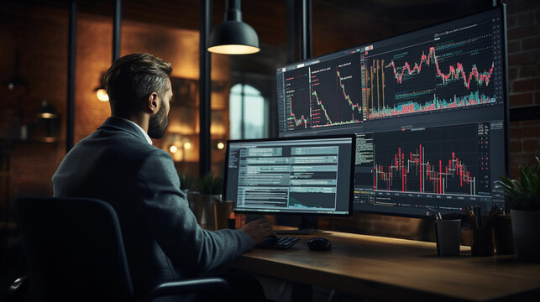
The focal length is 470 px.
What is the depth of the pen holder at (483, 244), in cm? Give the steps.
Opposite edges: (482, 228), (482, 256)
Actual span ≈ 9.2 cm
Apparent span = 256 − 228 = 28 px
Distance from the camera = focal length × actual span / apparent span = 470 × 9.2 / 28 = 154.4 cm
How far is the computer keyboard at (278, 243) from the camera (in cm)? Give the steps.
Opposite edges: (257, 247), (299, 238)
Actual span ≈ 16.1 cm
Apparent span = √((299 − 257)² + (247 − 238)²) = 43 px
Distance from the camera = focal length × actual span / apparent span = 470 × 16.1 / 43 = 176.0 cm
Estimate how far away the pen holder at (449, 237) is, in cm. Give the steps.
Opposite edges: (448, 219), (448, 256)
Actual span ≈ 12.2 cm
Apparent span = 256 − 219 = 37 px
Distance from the camera = focal length × actual span / apparent span = 470 × 12.2 / 37 = 155.0 cm
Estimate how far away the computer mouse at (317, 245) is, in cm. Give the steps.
Opposite edges: (306, 244), (331, 244)
Actual span ≈ 8.9 cm
Apparent span = 331 − 306 = 25 px
Distance from the camera = focal length × actual span / apparent span = 470 × 8.9 / 25 = 167.3 cm
